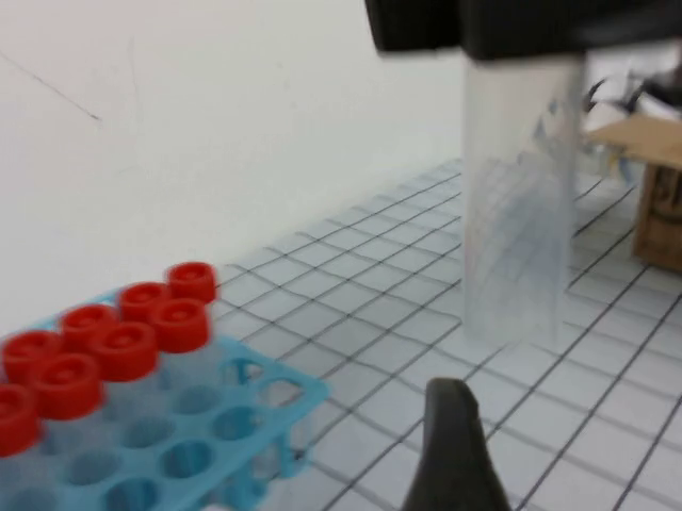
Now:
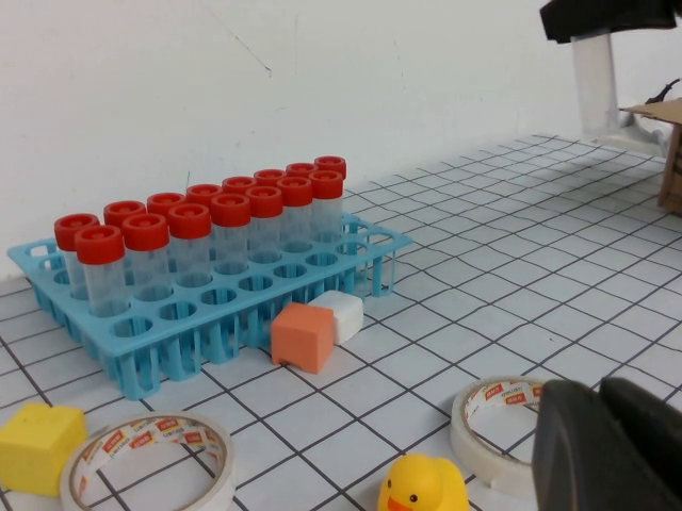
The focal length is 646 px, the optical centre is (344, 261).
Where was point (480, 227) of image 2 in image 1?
[419, 312]
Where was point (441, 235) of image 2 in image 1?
[370, 334]
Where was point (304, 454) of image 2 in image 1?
out of view
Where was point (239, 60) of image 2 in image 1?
[50, 114]
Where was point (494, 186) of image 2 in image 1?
[427, 240]
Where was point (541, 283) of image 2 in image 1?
[521, 415]
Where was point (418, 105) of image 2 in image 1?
[322, 145]
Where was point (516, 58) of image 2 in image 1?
[434, 74]
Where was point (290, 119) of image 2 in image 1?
[145, 186]
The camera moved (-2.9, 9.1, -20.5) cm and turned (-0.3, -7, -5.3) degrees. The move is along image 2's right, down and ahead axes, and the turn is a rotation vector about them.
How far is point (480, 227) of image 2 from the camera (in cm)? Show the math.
Match in image 1: (419, 312)
Lens distortion: small
Corrected for the turn = (419, 312) rotated by (0.3, 7, 5.3) degrees = (495, 320)
Shift in y = 320 - 227 = 93 px
Pixels from centre = 320 - 261 = 59 px
Depth = (focal length * move down - pixels from centre * move ahead) / shift = (646 * 9.1 - 59 * (-20.5)) / 93 = (5878.6 - (-1209.5)) / 93 = 7088.1 / 93 = 76.2 cm
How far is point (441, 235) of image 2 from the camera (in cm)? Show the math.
Match in image 1: (370, 334)
Lens distortion: small
Corrected for the turn = (370, 334) rotated by (0.3, 7, 5.3) degrees = (443, 337)
Shift in y = 337 - 235 = 102 px
Pixels from centre = 337 - 261 = 76 px
Depth = (focal length * move down - pixels from centre * move ahead) / shift = (646 * 9.1 - 76 * (-20.5)) / 102 = (5878.6 - (-1558)) / 102 = 7436.6 / 102 = 72.9 cm
